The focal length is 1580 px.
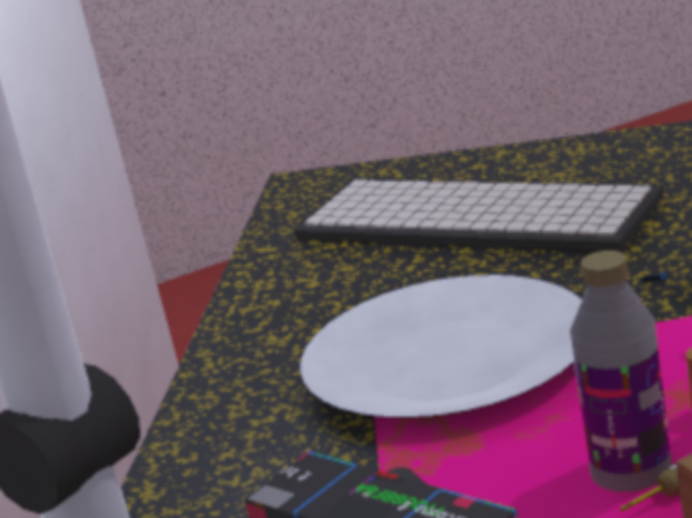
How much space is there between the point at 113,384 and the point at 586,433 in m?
0.333

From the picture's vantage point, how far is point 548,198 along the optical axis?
5.186 feet

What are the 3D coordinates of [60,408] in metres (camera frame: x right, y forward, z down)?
(-0.173, 0.976, 0.091)

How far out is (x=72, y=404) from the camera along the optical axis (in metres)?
0.980

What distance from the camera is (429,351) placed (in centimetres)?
135.0

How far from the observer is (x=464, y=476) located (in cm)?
116.3

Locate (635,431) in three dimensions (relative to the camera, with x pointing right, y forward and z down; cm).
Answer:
(20.0, 108.0, 11.9)

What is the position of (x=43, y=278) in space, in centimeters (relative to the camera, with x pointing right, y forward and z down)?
(-17.7, 95.1, 1.2)

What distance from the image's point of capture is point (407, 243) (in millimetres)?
1582

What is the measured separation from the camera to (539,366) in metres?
1.275

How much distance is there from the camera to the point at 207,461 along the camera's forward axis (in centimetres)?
125.9

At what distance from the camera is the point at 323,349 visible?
136.2 cm

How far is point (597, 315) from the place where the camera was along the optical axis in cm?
105.9
